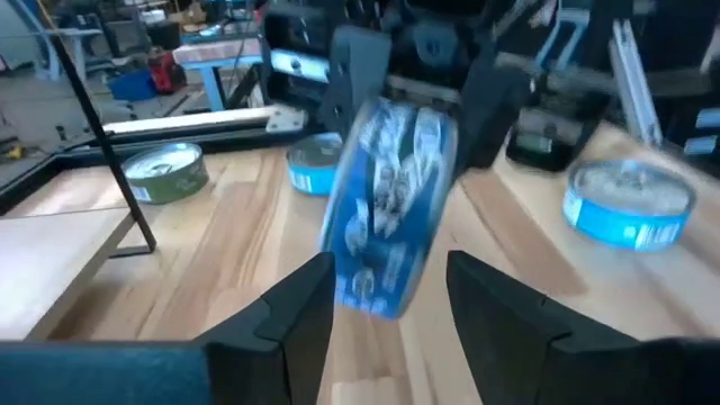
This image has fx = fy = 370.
- Estimate the depth separation of pixel (32,120) relative to pixel (341,186).
- The depth of pixel (32,120) exceeds that of pixel (341,186) by 297.8 centimeters.
- Estimate how far from the lens pixel (383,276) is.
- From the viewpoint of this photo, pixel (383,276) is 12.1 centimeters away.
- Check whether pixel (18,73) lies at a greater depth than pixel (167,134). (Y/N)
- Y
- how far away is pixel (341,186) from pixel (383,276)
- A string stretched from pixel (383,276) to pixel (341,186) would measure 3.3 centimeters.
